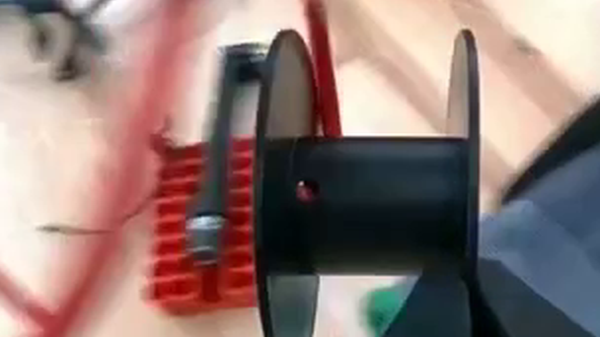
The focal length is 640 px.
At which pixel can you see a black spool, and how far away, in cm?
[366, 200], 11.4 cm

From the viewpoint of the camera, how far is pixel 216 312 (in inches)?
9.21

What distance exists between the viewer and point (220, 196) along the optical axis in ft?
0.769

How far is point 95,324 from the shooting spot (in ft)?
0.796

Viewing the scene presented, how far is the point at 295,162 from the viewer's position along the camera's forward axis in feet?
0.392

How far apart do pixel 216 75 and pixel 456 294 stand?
225mm

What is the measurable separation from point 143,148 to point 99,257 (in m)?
0.049

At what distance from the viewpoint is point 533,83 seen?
0.256m

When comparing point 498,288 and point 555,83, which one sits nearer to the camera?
point 498,288

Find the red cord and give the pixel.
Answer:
(324, 79)

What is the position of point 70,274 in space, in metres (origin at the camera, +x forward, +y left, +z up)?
(0.256, 0.085, -0.040)

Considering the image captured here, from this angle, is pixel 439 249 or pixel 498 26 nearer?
pixel 439 249

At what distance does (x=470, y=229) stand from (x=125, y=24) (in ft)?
0.855

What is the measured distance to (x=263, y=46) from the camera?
0.925ft

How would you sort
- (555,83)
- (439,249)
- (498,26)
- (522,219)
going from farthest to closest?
(498,26), (555,83), (522,219), (439,249)

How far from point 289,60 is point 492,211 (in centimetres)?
13.4

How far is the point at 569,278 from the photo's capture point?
0.192 meters

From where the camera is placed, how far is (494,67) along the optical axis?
26.5cm

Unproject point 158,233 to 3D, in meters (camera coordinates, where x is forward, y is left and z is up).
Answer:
(0.241, 0.049, -0.024)
